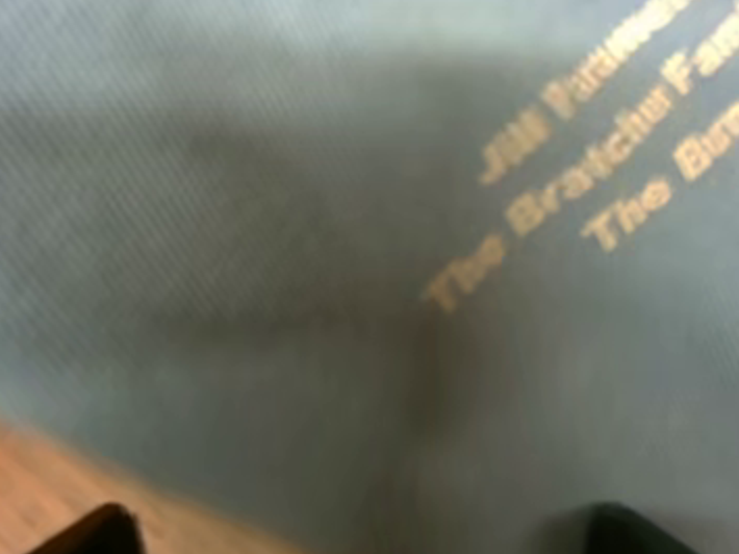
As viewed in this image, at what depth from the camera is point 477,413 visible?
99mm

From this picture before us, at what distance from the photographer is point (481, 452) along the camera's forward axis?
0.099 meters

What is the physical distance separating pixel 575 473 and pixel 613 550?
0.047 feet

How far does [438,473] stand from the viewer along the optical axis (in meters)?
0.099

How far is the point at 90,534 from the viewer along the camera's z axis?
79mm

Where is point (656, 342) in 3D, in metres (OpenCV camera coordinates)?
(0.042, 0.010, 0.098)

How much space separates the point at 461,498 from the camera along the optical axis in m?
0.099

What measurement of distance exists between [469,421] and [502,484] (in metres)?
0.010

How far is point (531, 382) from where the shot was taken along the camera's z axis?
99 millimetres

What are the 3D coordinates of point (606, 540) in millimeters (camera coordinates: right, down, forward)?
(31, 35, 88)

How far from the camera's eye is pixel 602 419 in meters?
0.098

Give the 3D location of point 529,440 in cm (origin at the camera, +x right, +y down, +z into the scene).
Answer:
(2.3, 2.4, 9.8)

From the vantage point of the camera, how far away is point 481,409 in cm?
9.9

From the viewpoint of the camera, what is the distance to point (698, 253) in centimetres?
9.7
